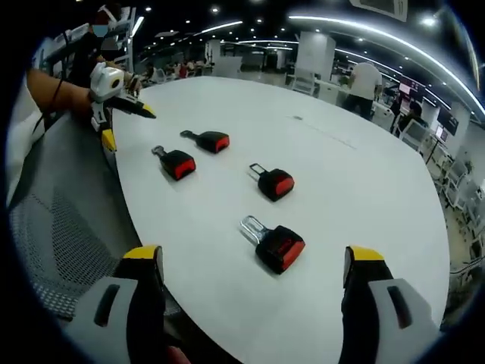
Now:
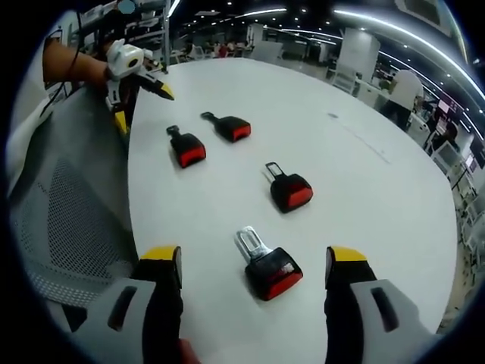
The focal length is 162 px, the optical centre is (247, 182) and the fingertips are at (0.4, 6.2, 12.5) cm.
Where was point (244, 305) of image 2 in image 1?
[261, 281]
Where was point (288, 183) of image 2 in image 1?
[272, 177]
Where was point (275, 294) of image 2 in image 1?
[287, 265]
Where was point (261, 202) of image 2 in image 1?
[252, 196]
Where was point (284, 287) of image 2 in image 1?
[293, 258]
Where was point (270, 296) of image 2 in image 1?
[283, 268]
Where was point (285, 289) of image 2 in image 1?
[294, 259]
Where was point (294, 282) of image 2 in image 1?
[299, 251]
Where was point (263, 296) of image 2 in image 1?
[277, 269]
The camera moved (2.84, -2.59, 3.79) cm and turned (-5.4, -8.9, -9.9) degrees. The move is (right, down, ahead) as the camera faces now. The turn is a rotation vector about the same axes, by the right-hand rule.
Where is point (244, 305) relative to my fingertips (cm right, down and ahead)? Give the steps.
Match in image 1: (261, 281)
Lens distortion: too large to triangulate
Depth ≈ 14.0 cm
Right of the camera ≈ -0.3 cm
Down from the camera ≈ 13.6 cm
Offset = (right, down, depth) - fingertips = (-0.3, 13.6, 14.0) - (0.4, 6.2, 12.5) = (-0.7, 7.4, 1.5) cm
Is that point where the fingertips would close? no
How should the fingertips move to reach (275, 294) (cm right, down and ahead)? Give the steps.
Match in image 1: (287, 265)
Lens distortion: too large to triangulate
Depth ≈ 13.7 cm
Right of the camera ≈ 2.9 cm
Down from the camera ≈ 11.7 cm
Offset = (right, down, depth) - fingertips = (2.9, 11.7, 13.7) - (0.4, 6.2, 12.5) = (2.5, 5.5, 1.2) cm
Is that point where the fingertips would close? no
